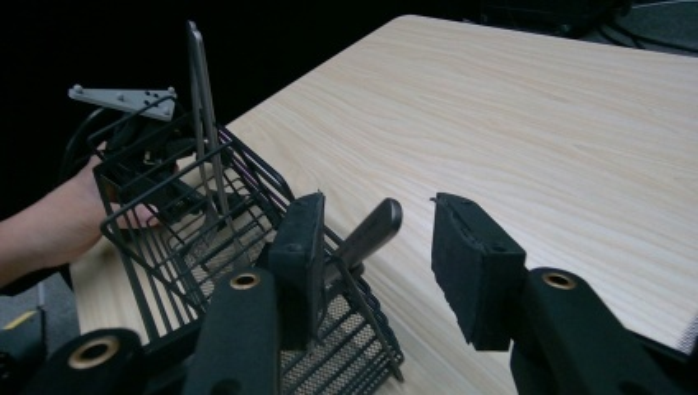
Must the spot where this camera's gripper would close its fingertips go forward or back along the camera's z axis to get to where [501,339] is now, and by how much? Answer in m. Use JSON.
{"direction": "back", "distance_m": 0.035}

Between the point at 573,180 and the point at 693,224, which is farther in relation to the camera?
the point at 573,180

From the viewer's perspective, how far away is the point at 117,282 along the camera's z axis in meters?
0.351

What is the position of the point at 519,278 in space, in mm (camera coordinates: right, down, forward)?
(34, 16, 72)

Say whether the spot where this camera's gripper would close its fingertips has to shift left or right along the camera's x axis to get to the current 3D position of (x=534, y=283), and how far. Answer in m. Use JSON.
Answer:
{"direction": "right", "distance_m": 0.026}

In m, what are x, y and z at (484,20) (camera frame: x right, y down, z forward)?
(0.627, -0.811, 1.634)

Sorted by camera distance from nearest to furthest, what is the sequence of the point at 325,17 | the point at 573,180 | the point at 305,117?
the point at 573,180 → the point at 305,117 → the point at 325,17

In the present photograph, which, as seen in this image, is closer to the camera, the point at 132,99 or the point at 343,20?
the point at 132,99

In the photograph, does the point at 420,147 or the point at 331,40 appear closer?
the point at 420,147

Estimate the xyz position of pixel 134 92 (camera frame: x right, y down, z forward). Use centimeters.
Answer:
(-18.6, -9.1, 30.9)

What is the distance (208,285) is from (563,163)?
324 mm

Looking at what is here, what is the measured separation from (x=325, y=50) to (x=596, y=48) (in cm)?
95.2

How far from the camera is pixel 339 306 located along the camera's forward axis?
0.873 feet

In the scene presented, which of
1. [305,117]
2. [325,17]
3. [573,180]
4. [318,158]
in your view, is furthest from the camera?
[325,17]

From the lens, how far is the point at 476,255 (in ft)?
0.242

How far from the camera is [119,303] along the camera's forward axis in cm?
33.2

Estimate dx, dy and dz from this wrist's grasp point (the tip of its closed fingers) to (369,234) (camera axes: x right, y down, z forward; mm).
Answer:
(-2, 6, 4)

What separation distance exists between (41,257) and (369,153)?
1.031ft

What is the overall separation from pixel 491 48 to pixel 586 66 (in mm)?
117

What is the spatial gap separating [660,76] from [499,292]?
40.9cm

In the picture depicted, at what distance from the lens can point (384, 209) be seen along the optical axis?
10.0cm

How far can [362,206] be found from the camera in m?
0.333

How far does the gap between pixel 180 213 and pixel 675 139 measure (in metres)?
0.427

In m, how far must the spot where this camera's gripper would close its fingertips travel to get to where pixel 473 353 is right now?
0.160

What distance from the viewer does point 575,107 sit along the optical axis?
0.347 m

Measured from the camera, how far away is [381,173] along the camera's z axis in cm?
35.6

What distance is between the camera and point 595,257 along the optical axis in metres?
0.244
